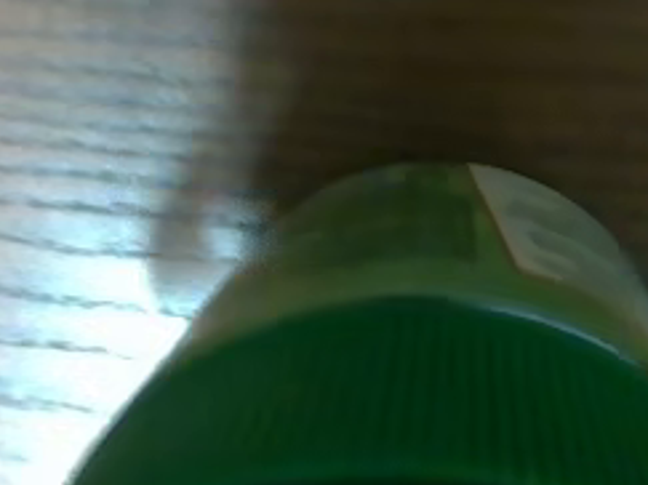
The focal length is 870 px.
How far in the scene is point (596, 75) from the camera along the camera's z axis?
121 millimetres

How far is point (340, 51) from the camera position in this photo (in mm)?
127

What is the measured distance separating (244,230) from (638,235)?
0.061 m

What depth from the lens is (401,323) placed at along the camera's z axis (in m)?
0.069

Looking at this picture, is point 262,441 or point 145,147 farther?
point 145,147

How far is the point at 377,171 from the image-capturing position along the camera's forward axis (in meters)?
0.127

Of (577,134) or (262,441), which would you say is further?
(577,134)

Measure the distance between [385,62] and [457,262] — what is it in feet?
0.174

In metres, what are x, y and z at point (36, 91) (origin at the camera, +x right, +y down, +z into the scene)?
(-0.042, -0.023, 0.136)

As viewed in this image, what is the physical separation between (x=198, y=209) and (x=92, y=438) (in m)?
0.045

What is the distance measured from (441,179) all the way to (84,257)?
0.198 feet

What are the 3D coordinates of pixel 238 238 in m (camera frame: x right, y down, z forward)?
(-0.013, -0.001, 0.137)

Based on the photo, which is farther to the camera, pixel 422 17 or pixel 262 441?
pixel 422 17

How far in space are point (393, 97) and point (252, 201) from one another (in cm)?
2.7

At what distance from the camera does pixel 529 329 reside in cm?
6.9

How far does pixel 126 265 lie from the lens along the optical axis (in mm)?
141

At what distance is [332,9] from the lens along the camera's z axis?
0.125m

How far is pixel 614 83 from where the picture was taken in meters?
0.121

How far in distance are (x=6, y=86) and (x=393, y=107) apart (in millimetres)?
58

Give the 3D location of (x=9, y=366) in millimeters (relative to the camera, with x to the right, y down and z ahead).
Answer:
(-51, 20, 150)

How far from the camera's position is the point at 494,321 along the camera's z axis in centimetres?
6.9
